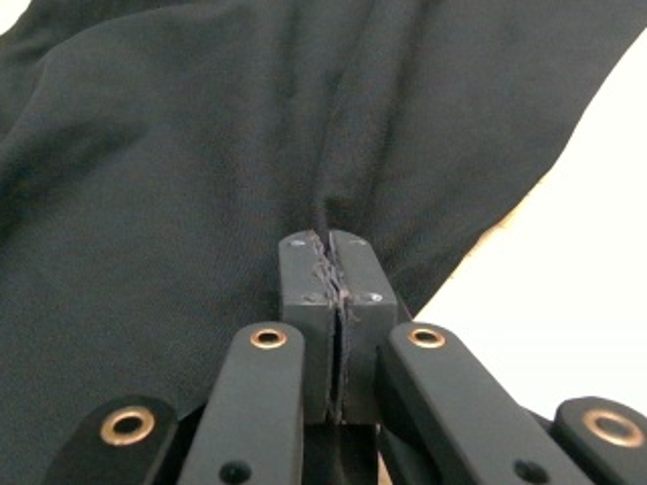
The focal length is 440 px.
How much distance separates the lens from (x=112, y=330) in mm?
123

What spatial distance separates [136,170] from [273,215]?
0.197 ft

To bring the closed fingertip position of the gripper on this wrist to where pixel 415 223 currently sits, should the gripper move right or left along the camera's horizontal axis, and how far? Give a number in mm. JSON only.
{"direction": "right", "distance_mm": 29}

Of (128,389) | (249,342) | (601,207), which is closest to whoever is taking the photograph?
(249,342)

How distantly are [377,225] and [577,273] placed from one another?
6.7 centimetres

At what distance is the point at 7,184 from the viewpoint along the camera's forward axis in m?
0.157

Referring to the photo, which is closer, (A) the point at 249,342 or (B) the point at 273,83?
(A) the point at 249,342

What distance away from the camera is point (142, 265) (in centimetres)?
13.6

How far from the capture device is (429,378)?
6.3 centimetres

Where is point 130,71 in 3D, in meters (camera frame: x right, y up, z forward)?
(-0.083, 0.073, 0.181)

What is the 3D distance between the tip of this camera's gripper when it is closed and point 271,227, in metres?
0.036

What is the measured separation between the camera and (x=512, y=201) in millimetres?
144

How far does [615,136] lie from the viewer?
0.168 metres

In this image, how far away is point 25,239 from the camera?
0.152 metres

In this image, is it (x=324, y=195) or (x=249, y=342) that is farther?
(x=324, y=195)

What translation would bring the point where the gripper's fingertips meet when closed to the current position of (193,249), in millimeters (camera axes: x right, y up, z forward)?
(-41, 4, 26)

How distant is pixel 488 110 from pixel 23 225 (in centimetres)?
17.8

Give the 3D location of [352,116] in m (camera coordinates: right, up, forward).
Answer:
(0.010, 0.045, 0.159)

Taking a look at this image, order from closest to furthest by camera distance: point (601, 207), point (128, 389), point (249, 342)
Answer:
point (249, 342), point (128, 389), point (601, 207)

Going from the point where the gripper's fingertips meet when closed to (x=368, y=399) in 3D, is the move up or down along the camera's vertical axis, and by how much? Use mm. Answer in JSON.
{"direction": "down", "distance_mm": 22}

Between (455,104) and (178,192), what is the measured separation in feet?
0.353

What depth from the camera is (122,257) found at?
14.0cm

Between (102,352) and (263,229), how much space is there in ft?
0.199

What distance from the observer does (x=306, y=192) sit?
0.495 feet

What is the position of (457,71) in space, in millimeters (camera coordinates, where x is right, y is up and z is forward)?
(52, 66, 175)

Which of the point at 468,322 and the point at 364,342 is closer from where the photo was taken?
the point at 364,342

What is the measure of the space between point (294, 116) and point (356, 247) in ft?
0.293
